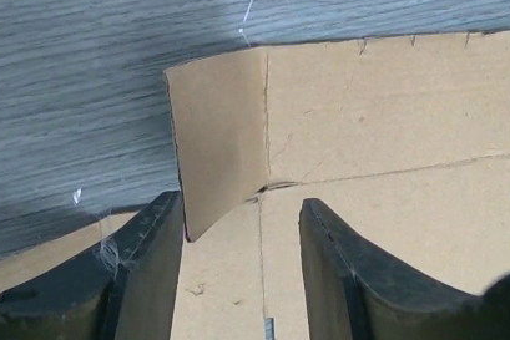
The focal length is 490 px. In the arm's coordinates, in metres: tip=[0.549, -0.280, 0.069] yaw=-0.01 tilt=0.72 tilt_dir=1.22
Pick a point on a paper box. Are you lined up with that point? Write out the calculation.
Paper box: at (480, 153)
Where the gripper would land if it went straight down: (207, 165)
Gap right in the picture: about 0.131 m
Gap up in the picture: about -0.003 m
Picture right, in the arm's axes = (cos(yaw), sin(yaw)) = (cos(-0.01), sin(-0.01)) = (1.000, -0.010)
Picture up, in the arm's axes = (-sin(yaw), cos(yaw)) = (0.010, 1.000)
Move = gap right * picture right + gap up * picture up = 0.131 * (1.000, -0.010) + (-0.003) * (0.010, 1.000) = (0.131, -0.004) m
Target = tip + move = (0.549, -0.280) + (0.131, -0.004) = (0.680, -0.284) m
Length of the move = sqrt(0.131^2 + (-0.004)^2) = 0.131 m
Lined up (within 0.02 m)? 0.131 >= 0.02, so no
